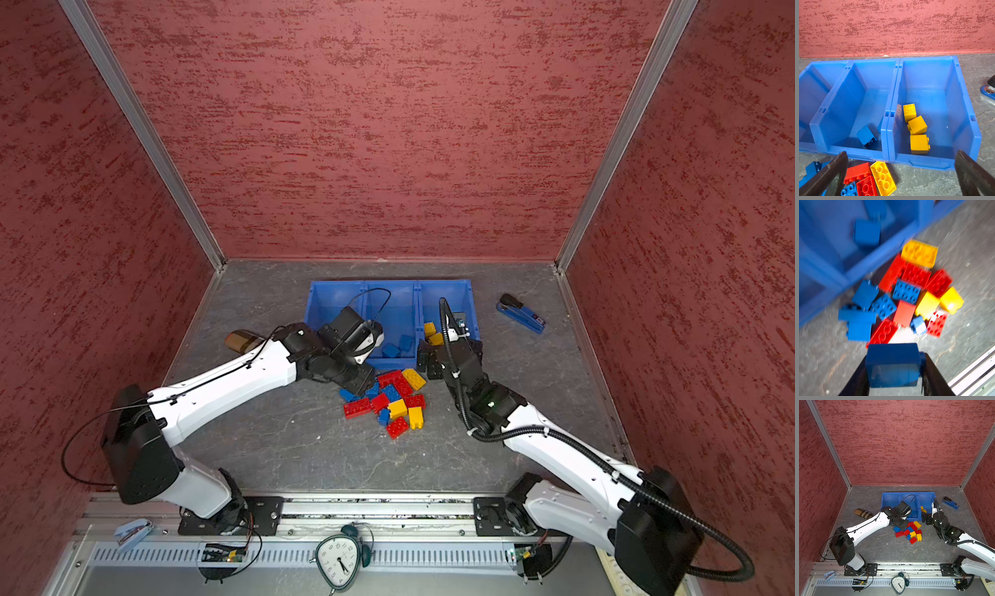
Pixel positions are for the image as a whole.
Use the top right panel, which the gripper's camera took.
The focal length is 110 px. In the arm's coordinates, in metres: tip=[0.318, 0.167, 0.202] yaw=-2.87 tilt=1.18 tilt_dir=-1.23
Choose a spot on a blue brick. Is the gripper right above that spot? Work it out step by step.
Blue brick: at (866, 135)
Spot straight below the gripper: (913, 182)
Error right in the picture ≈ -0.109 m
Error up in the picture ≈ 0.085 m
Picture right, in the arm's axes = (cos(yaw), sin(yaw)) = (cos(-2.87), sin(-2.87)) = (-0.963, -0.268)
Picture up, in the arm's axes = (-sin(yaw), cos(yaw)) = (0.268, -0.963)
Move = error right × picture right + error up × picture up = -0.109 × (-0.963, -0.268) + 0.085 × (0.268, -0.963) = (0.128, -0.053) m
Goal = tip + move = (0.318, 0.167) + (0.128, -0.053) = (0.446, 0.114) m
Length of the move = √(0.128² + (-0.053)²) = 0.139 m
Lined up (within 0.02 m)? 0.139 ≥ 0.02, so no
